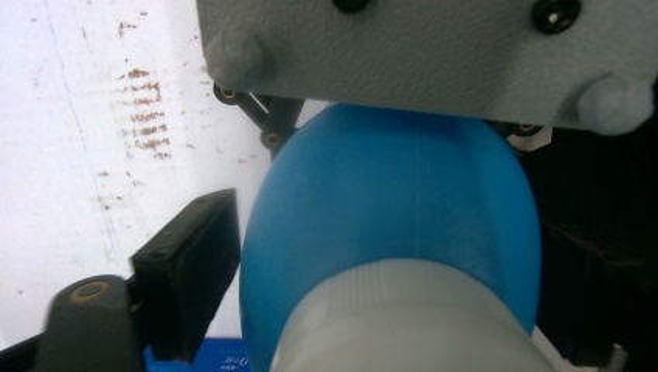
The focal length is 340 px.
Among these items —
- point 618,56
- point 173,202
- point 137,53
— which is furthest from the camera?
point 173,202

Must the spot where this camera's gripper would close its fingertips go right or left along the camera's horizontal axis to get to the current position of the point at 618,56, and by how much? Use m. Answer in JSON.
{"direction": "right", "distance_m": 0.043}

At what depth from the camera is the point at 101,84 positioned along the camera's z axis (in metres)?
0.28

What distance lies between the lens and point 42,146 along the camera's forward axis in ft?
0.97

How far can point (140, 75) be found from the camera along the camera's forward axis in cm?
28.1

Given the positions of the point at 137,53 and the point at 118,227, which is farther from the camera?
the point at 118,227

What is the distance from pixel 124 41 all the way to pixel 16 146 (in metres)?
0.14

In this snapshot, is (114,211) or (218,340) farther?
(218,340)

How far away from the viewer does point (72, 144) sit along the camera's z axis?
29.7 cm

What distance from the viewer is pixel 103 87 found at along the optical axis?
11.13 inches

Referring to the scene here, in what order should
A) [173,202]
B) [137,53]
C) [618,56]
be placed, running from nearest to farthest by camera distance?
[618,56]
[137,53]
[173,202]

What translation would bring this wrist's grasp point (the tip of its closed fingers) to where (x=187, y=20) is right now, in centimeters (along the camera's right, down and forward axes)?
(-12.4, -14.2, 15.6)

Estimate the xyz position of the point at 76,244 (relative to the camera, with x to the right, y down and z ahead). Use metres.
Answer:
(-0.244, 0.055, 0.324)

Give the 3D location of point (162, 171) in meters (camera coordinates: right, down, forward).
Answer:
(-0.154, -0.015, 0.309)

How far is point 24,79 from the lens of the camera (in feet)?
0.92

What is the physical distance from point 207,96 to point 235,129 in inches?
1.42

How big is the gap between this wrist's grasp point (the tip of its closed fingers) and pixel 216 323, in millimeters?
319

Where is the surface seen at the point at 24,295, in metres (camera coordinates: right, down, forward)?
(-0.309, 0.110, 0.339)

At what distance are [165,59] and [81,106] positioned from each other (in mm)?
85

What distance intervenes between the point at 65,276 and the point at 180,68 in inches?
9.43

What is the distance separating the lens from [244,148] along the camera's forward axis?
310 mm

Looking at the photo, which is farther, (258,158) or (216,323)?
(216,323)

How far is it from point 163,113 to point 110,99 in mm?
44

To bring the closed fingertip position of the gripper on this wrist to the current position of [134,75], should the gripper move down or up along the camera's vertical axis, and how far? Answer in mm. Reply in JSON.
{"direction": "up", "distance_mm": 101}

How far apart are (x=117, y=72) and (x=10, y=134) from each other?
4.49 inches

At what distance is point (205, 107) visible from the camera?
29.6 centimetres

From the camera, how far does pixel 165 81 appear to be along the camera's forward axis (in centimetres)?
28.3
